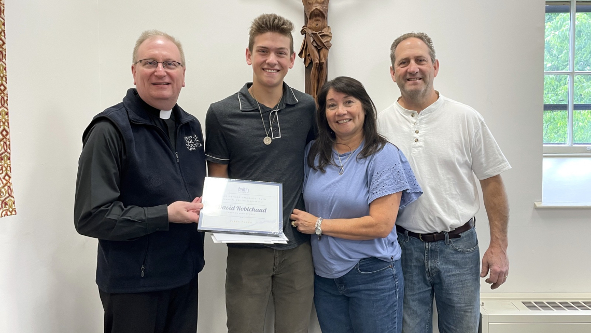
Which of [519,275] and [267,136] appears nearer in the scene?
[267,136]

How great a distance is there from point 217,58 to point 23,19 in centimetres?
94

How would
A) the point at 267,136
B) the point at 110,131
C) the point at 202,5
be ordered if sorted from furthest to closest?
the point at 202,5 → the point at 267,136 → the point at 110,131

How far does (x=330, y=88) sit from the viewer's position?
1.67 m

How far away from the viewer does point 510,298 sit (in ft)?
7.37

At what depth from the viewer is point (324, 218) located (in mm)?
1620

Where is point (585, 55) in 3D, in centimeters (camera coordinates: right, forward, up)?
(211, 266, 80)

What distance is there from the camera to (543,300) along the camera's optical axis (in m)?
2.21

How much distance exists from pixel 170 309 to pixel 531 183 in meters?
2.11

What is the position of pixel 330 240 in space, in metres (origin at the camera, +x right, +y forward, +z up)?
(0.15, 1.61, -0.33)

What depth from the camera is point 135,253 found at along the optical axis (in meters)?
1.43

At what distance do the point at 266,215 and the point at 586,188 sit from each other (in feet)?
7.37

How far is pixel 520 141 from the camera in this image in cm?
219

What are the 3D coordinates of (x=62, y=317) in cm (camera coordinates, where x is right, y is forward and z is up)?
(-116, 182, -75)

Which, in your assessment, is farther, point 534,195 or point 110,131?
point 534,195

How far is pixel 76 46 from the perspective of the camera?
6.56ft

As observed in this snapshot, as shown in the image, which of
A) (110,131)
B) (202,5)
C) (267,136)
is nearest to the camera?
(110,131)

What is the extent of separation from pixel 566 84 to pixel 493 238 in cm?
163

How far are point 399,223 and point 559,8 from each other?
219 cm

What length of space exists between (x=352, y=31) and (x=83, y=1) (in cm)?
155

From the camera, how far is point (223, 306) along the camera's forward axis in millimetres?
2297

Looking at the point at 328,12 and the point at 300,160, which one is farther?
the point at 328,12

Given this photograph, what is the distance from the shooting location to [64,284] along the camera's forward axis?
1.84m
